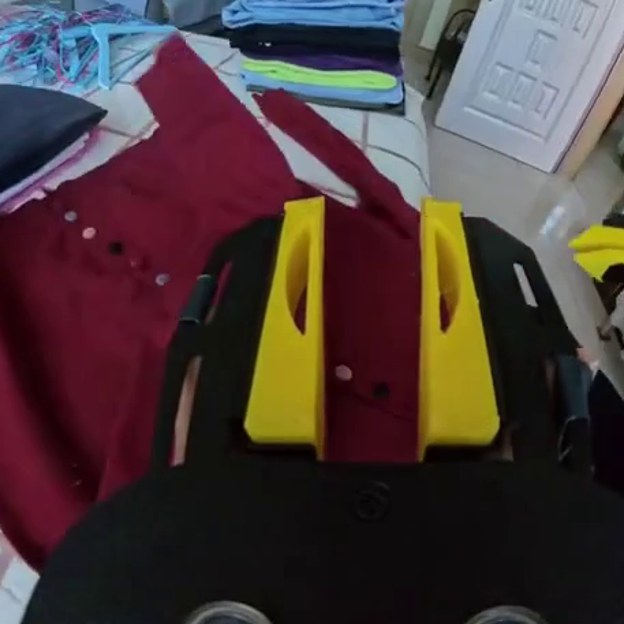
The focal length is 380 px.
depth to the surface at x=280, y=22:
65.8cm
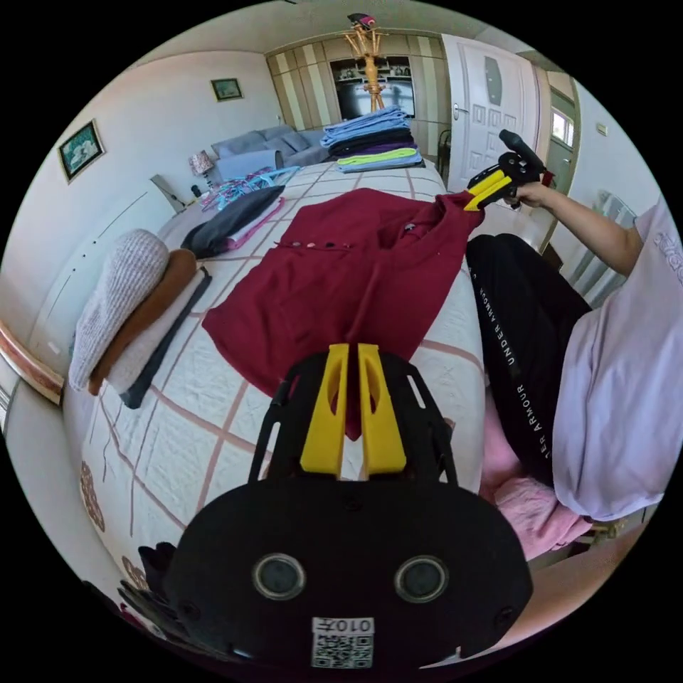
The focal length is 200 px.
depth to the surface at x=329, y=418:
7.8cm
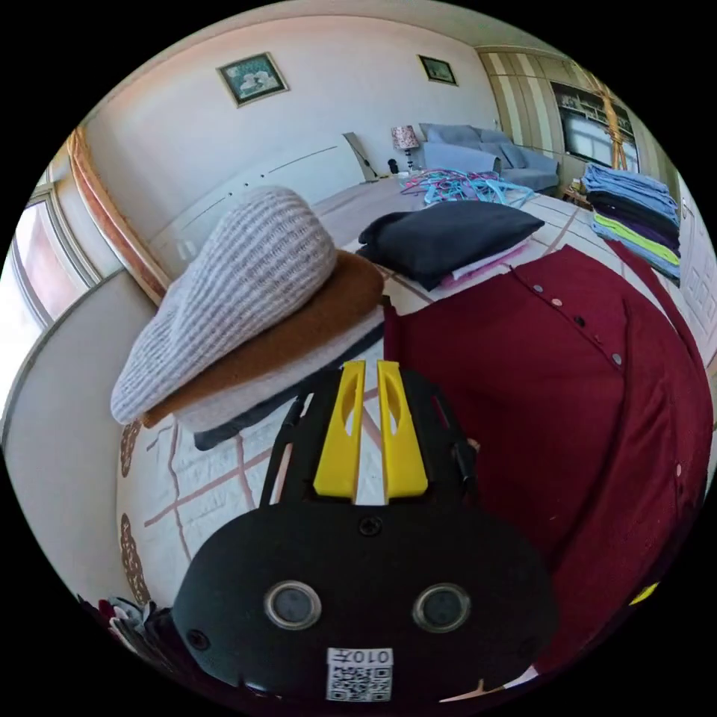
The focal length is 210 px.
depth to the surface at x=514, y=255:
34.0cm
